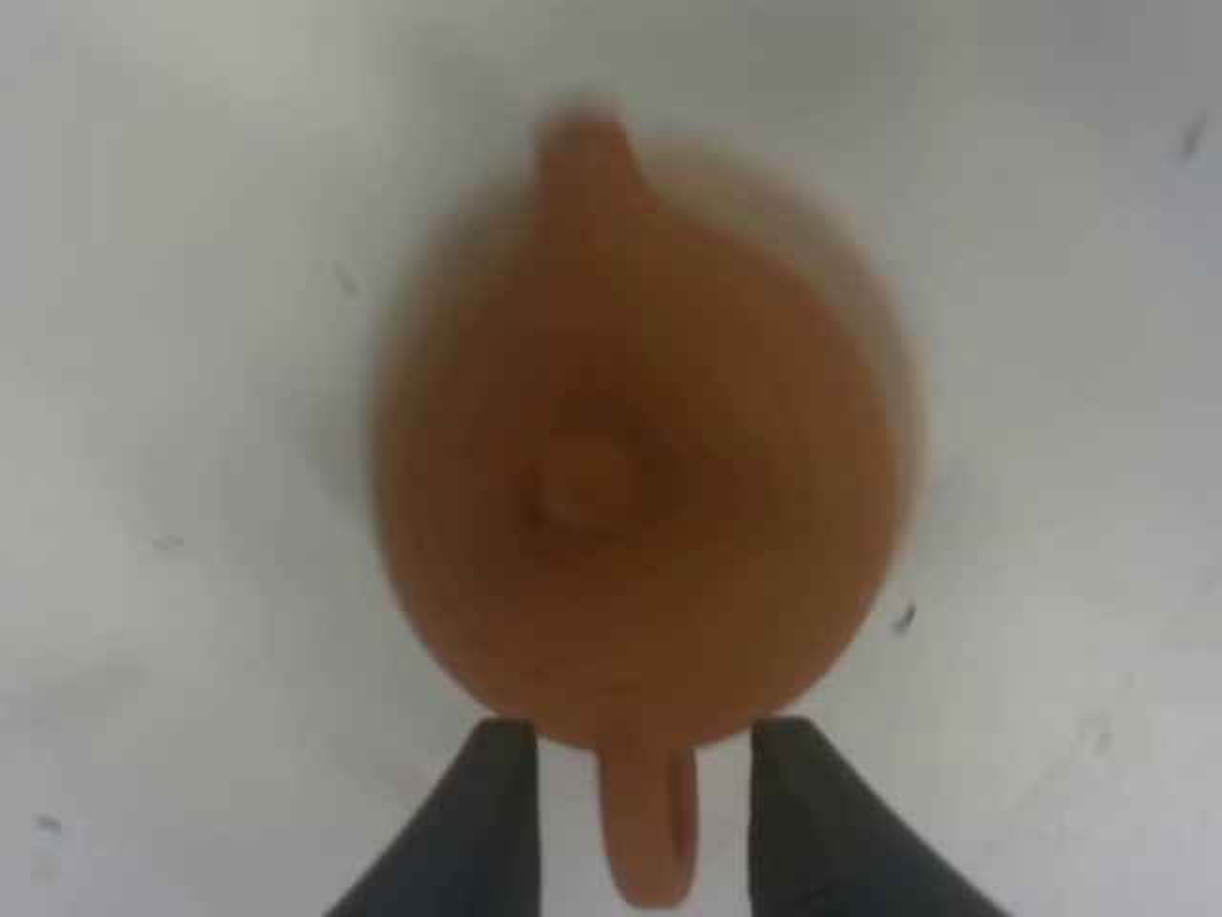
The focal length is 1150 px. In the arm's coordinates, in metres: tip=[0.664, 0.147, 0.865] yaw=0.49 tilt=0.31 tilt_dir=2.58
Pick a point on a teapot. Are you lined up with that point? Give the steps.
Teapot: pixel (631, 505)
Spot straight below the gripper: (726, 535)
Offset right in the image ≈ -0.020 m
Offset up in the image ≈ 0.006 m
Image right, in the arm's axes = (cos(yaw), sin(yaw)) = (cos(0.49), sin(0.49)) = (0.882, 0.471)
Image up, in the arm's axes = (-sin(yaw), cos(yaw)) = (-0.471, 0.882)
Move = offset right × image right + offset up × image up = -0.020 × (0.882, 0.471) + 0.006 × (-0.471, 0.882) = (-0.020, -0.004) m
Target = tip + move = (0.664, 0.147) + (-0.020, -0.004) = (0.644, 0.143) m
Length of the move = √((-0.020)² + (-0.004)²) = 0.02040 m
Lined up (within 0.02 m)? 0.02040 ≥ 0.02, so no
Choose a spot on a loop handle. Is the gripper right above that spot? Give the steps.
Loop handle: pixel (646, 849)
Spot straight below the gripper: (726, 535)
Offset right in the image ≈ -0.019 m
Offset up in the image ≈ -0.076 m
Image right, in the arm's axes = (cos(yaw), sin(yaw)) = (cos(0.49), sin(0.49)) = (0.882, 0.471)
Image up, in the arm's axes = (-sin(yaw), cos(yaw)) = (-0.471, 0.882)
Move = offset right × image right + offset up × image up = -0.019 × (0.882, 0.471) + (-0.076) × (-0.471, 0.882) = (0.019, -0.076) m
Target = tip + move = (0.664, 0.147) + (0.019, -0.076) = (0.683, 0.071) m
Length of the move = √(0.019² + (-0.076)²) = 0.078 m
Lined up (within 0.02 m)? 0.078 ≥ 0.02, so no
